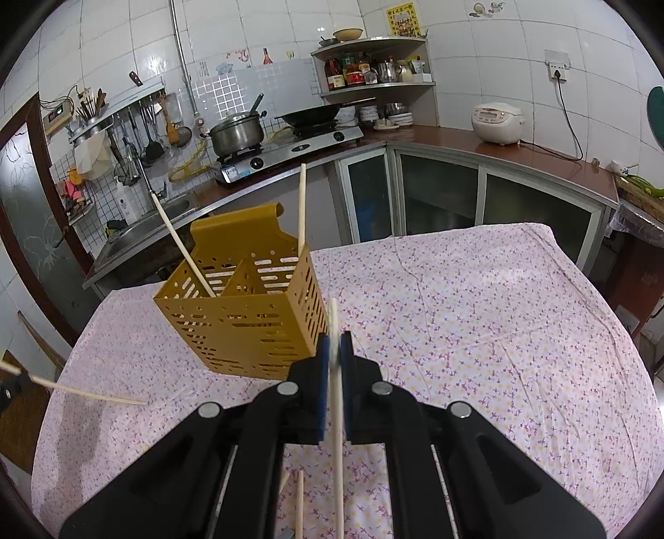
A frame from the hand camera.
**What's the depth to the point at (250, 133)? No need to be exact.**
38 inches from the camera.

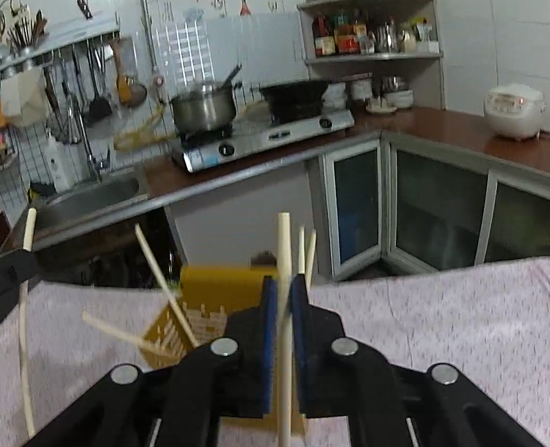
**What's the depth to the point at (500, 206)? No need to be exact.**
35 inches from the camera.

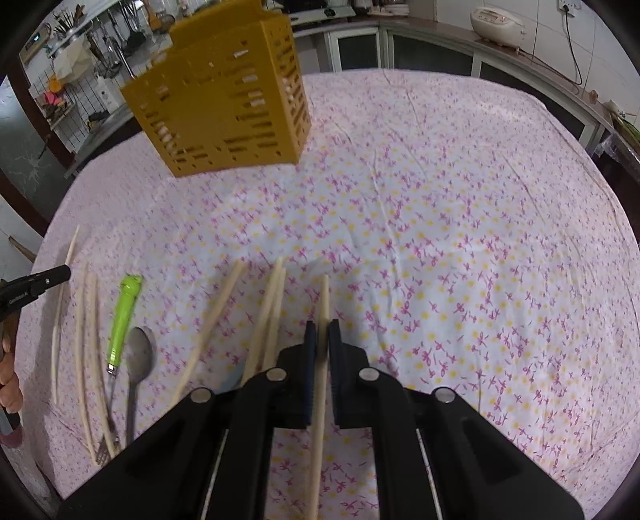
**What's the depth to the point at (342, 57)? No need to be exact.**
33 inches from the camera.

